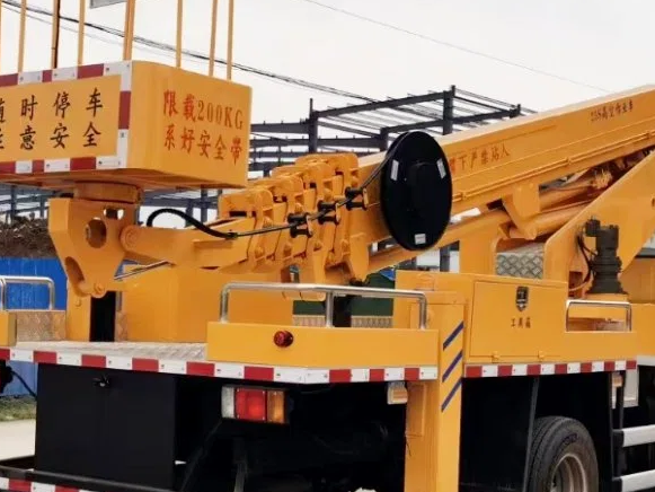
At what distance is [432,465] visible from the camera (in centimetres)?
608

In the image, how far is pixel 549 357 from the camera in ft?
23.0

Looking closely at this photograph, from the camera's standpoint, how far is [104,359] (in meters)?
6.02

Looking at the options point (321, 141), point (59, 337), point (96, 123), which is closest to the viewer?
point (96, 123)

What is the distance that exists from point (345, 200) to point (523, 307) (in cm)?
119

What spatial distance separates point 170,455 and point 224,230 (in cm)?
136

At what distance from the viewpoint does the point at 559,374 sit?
280 inches

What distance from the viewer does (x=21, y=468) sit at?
257 inches

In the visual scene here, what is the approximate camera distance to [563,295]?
7.20 metres

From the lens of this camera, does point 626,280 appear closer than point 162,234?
No

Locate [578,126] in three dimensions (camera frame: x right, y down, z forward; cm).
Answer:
(181, -85, 918)

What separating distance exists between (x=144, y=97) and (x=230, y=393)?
1.39m

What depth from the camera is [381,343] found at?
5.66m

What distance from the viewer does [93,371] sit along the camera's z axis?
6.20 m

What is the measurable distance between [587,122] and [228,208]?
3492 mm

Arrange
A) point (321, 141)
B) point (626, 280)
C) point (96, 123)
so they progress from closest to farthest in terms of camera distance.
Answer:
point (96, 123), point (626, 280), point (321, 141)

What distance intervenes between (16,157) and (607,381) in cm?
377

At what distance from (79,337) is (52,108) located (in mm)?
1381

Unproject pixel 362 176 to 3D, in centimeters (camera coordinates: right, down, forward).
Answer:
(20, -40, 734)

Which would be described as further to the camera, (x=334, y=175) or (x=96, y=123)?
(x=334, y=175)

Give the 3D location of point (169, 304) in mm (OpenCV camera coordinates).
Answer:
(-851, 314, 6919)

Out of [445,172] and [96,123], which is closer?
[96,123]

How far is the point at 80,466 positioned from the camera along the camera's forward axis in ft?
20.6
